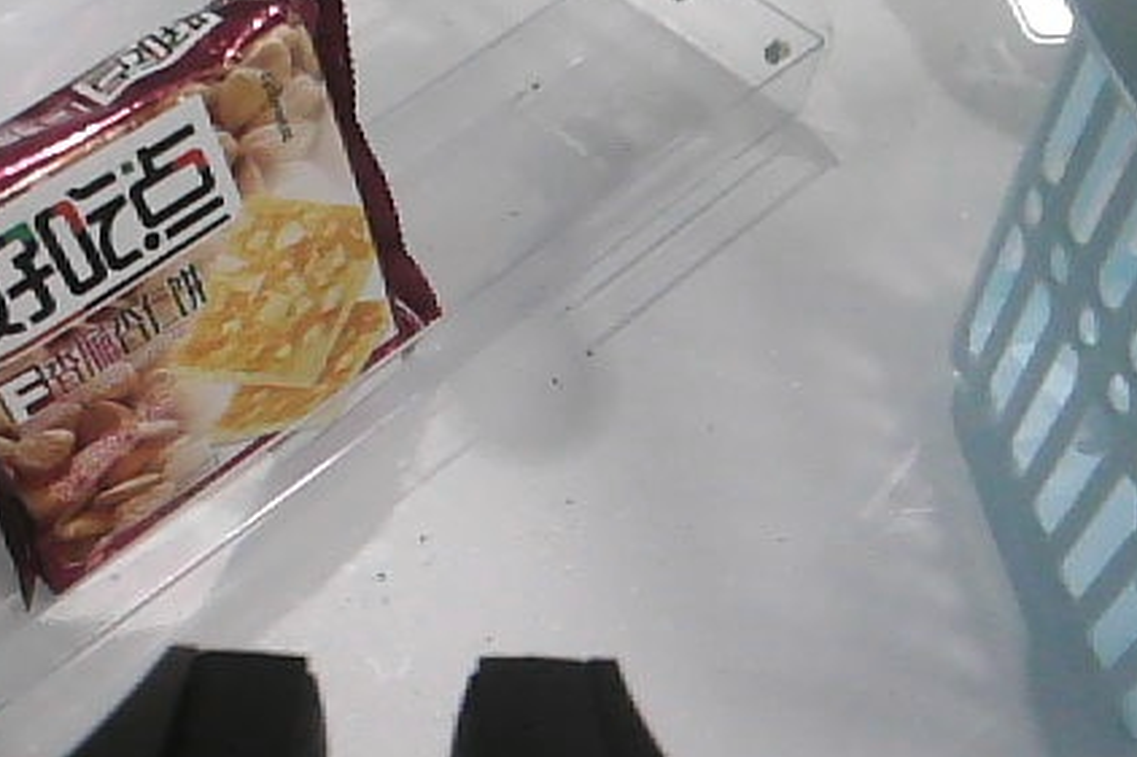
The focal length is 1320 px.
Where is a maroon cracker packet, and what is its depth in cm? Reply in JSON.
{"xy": [133, 284], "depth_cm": 32.6}
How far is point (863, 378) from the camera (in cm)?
41.8
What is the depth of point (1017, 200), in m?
0.346
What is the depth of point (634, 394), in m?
0.417
